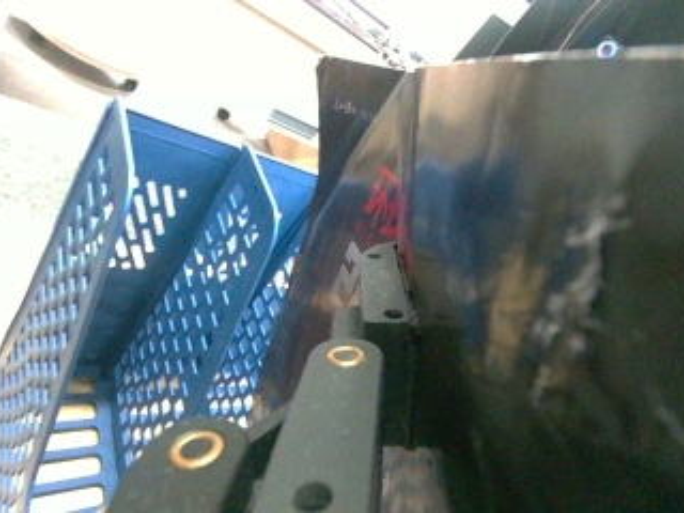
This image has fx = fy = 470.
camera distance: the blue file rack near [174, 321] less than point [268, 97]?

yes

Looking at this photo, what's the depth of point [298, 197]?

37.5 cm

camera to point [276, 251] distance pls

40.7 cm

